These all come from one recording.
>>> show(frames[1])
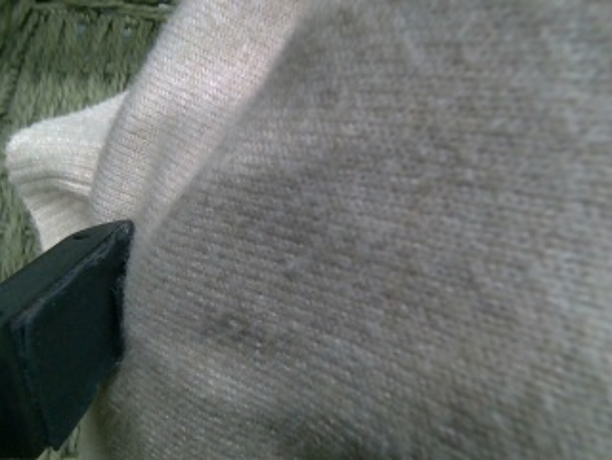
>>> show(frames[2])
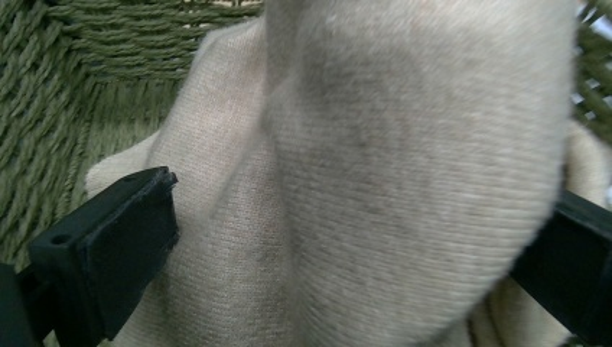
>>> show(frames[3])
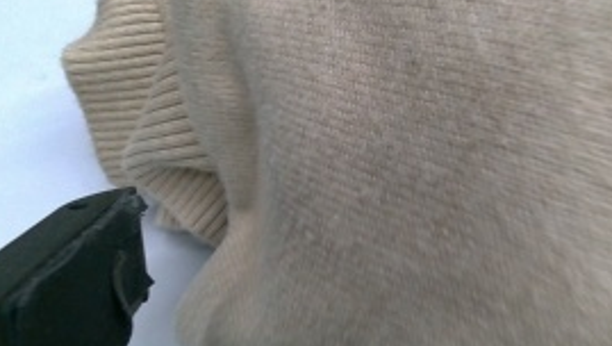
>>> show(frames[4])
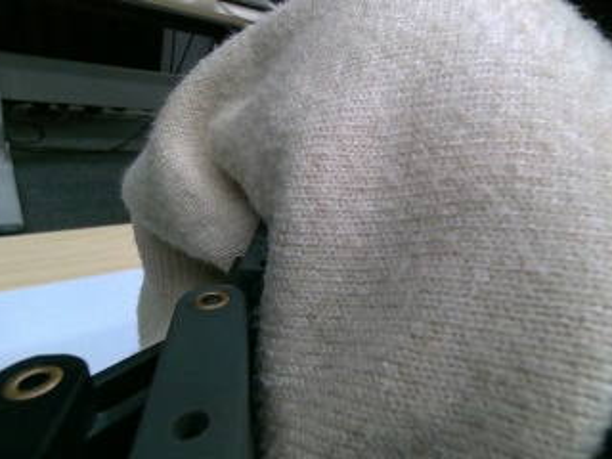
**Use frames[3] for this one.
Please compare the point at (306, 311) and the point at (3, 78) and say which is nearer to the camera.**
The point at (306, 311).

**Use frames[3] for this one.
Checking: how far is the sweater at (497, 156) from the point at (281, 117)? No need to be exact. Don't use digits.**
Three centimetres.

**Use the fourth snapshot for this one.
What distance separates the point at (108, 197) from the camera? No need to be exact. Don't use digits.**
One hundred sixty centimetres.

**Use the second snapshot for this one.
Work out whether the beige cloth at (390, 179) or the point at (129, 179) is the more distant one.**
The point at (129, 179).

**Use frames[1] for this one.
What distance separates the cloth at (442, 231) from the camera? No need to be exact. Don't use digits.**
Six centimetres.

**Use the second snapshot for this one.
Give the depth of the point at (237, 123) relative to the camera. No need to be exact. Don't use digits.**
Ten centimetres.

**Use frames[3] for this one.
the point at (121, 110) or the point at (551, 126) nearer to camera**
The point at (551, 126).

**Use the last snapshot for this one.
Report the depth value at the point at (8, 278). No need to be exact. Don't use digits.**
Thirty-seven centimetres.

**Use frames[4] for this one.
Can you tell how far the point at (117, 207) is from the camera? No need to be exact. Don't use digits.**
One hundred fifty-seven centimetres.

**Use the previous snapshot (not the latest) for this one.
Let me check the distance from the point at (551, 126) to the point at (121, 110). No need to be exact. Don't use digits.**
Fifteen centimetres.

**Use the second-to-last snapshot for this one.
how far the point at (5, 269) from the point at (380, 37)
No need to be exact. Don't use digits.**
Six centimetres.

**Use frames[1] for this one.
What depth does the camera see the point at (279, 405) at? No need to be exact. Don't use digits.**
Seven centimetres.

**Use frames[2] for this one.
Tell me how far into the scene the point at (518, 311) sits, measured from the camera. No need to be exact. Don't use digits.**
Eight centimetres.

